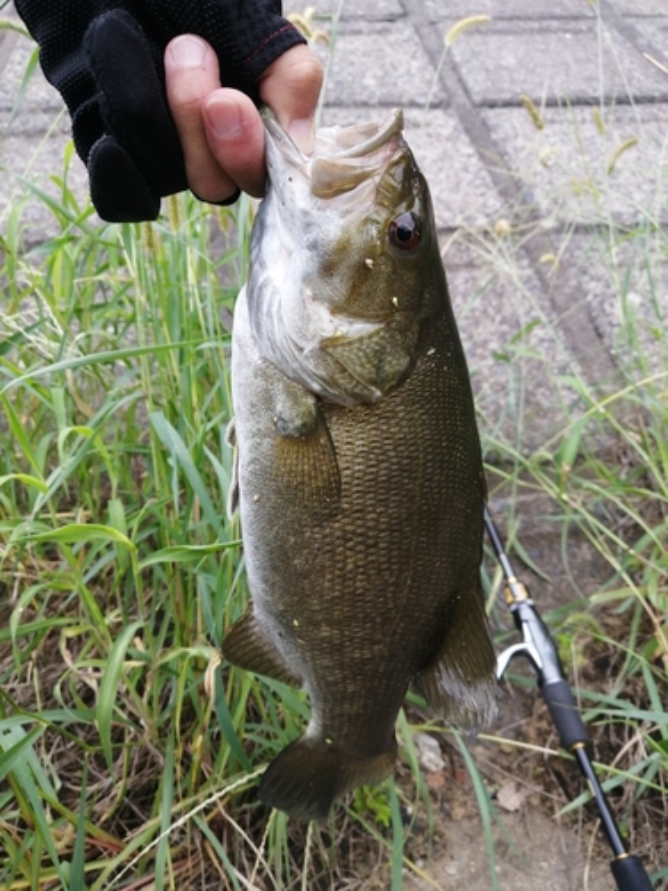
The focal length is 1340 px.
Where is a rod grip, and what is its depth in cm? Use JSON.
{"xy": [565, 713], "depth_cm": 99.0}
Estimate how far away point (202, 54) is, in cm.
78.1
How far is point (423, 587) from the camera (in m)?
0.841
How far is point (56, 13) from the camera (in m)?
0.806
